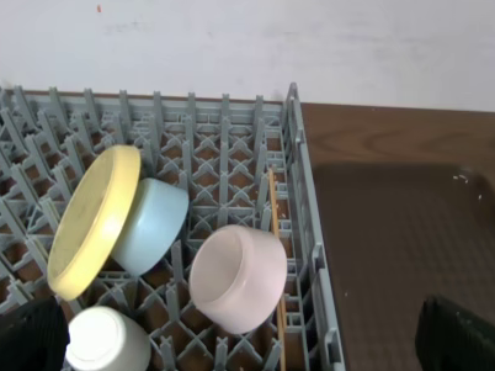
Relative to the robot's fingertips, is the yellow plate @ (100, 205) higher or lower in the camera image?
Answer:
higher
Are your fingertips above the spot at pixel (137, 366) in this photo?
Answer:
yes
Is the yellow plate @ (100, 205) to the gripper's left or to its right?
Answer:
left
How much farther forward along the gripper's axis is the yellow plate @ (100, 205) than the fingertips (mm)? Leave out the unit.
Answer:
267
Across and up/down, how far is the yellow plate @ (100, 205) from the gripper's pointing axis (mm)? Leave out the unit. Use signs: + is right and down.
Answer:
(-132, 126)
